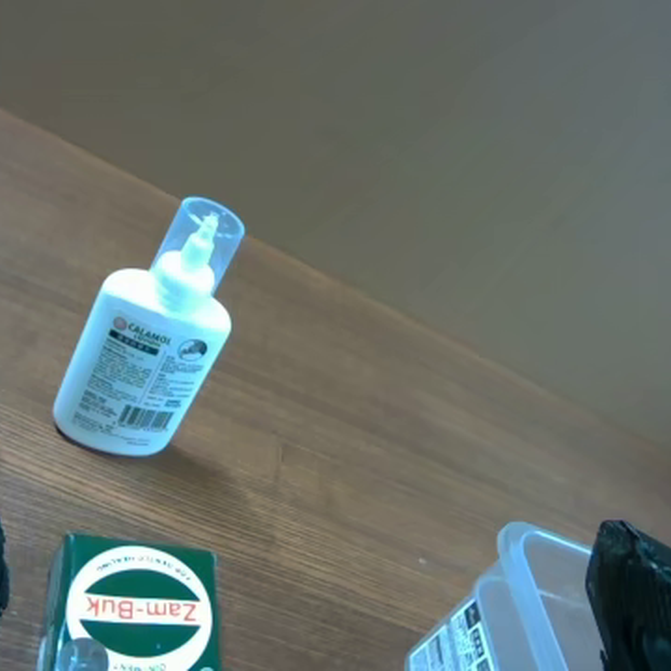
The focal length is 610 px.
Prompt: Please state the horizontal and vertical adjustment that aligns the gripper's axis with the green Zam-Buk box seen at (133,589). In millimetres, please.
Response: Left: 66 mm, down: 120 mm

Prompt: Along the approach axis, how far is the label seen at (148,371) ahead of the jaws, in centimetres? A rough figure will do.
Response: 18 cm

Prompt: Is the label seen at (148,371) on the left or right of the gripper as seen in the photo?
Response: Left

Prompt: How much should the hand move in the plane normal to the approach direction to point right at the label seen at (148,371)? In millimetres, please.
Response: Left: 72 mm, down: 68 mm

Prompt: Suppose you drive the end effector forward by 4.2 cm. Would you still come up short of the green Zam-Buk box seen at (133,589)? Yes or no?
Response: Yes

